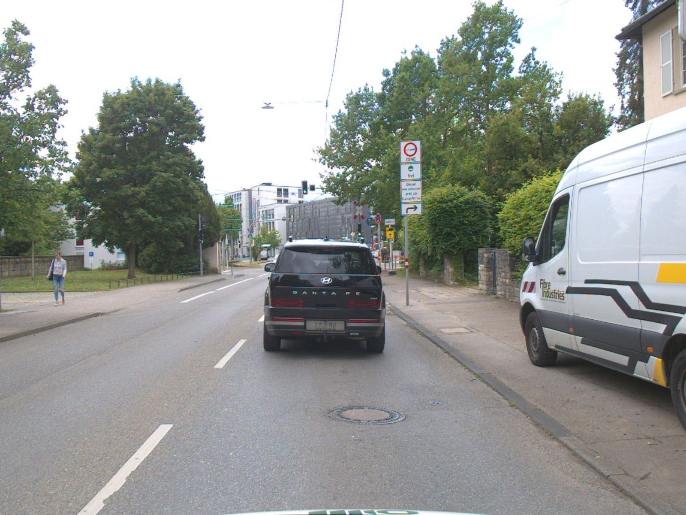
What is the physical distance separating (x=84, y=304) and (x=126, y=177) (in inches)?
755

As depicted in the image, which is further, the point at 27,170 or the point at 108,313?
the point at 108,313

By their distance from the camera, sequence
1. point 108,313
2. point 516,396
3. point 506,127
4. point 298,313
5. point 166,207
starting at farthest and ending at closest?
point 166,207
point 506,127
point 108,313
point 298,313
point 516,396

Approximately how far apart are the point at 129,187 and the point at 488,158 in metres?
20.0

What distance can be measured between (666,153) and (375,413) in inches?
135

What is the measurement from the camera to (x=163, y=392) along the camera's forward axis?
7.48 meters

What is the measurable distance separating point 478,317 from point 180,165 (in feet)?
104

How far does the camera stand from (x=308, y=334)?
9714 mm

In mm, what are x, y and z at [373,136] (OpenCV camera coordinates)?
(1891, -7198, 43194)

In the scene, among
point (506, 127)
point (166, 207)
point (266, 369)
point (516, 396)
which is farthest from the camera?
point (166, 207)

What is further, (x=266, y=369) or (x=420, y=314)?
(x=420, y=314)

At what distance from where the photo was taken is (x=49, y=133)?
1706 centimetres

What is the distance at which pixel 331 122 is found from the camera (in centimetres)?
4614

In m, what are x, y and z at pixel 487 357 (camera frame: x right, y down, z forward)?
(2.05, 1.35, 9.88)

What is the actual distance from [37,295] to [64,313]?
34.4ft

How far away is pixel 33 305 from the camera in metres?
23.9

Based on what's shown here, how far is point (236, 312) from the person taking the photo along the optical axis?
17.4 meters

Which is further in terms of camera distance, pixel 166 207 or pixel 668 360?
pixel 166 207

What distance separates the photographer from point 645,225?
20.7 feet

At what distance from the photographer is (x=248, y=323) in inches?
574

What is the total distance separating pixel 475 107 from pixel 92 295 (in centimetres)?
2322

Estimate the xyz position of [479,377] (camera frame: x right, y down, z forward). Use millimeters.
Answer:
(1715, 1434, 8742)

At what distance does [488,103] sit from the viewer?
40.4 metres
